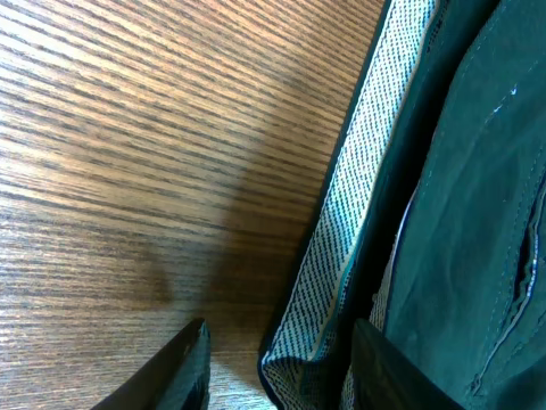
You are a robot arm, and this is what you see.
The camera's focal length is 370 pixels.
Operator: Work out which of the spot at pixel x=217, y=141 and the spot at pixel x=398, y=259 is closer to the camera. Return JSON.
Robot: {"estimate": "spot at pixel x=217, y=141"}
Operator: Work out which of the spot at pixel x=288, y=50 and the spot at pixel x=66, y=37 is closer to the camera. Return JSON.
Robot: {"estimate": "spot at pixel x=66, y=37"}
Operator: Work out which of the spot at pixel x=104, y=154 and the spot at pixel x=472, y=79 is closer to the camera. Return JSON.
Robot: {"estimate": "spot at pixel x=104, y=154"}
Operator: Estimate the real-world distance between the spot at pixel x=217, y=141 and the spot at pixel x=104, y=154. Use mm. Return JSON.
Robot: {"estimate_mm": 29}
